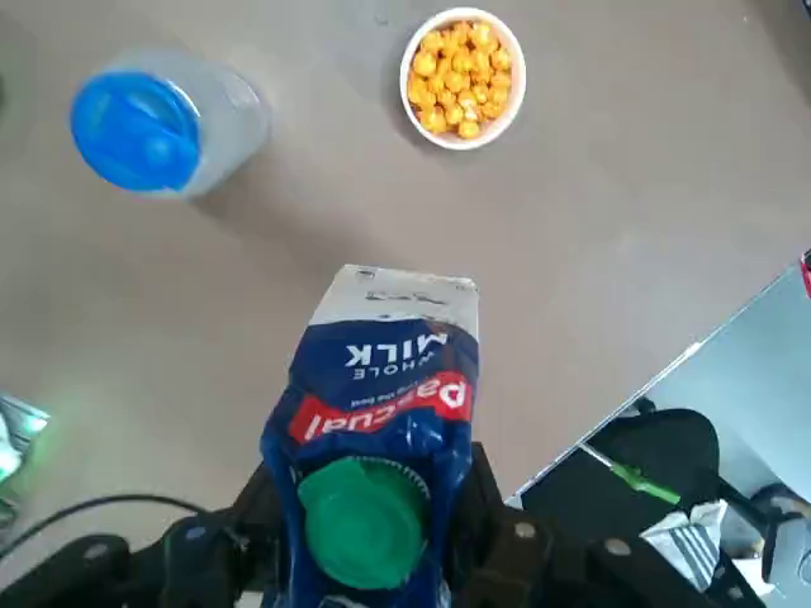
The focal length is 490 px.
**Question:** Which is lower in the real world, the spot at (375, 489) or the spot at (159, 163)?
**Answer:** It's the spot at (159, 163).

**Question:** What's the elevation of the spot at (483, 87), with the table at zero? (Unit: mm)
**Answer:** Its height is 53 mm.

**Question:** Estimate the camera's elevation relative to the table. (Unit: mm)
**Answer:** It's 542 mm up.

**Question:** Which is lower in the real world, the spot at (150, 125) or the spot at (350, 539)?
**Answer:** It's the spot at (150, 125).

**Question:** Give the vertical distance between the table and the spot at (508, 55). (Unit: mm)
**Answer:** It's 54 mm up.

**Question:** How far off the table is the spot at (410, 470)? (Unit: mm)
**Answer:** It's 460 mm up.

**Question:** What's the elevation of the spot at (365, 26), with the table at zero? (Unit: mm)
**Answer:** Its height is 0 mm.

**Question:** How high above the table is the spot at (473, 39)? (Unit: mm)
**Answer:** Its height is 56 mm.

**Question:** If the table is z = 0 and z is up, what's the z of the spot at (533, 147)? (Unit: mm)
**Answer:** Its height is 0 mm.

